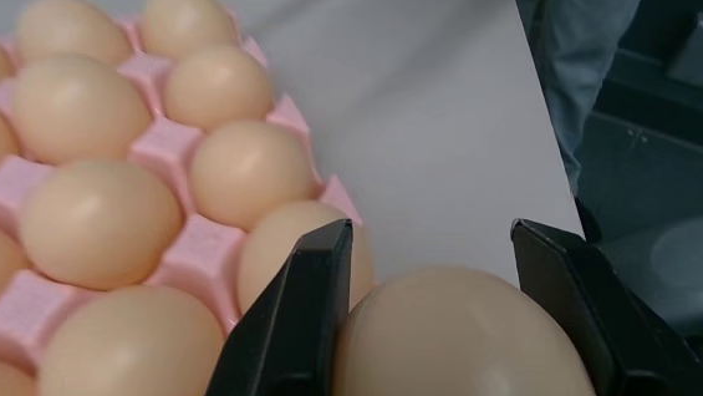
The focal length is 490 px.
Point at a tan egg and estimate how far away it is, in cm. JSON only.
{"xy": [100, 221], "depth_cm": 13.1}
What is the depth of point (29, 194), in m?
0.133
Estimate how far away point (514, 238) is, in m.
0.105
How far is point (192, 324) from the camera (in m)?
0.123
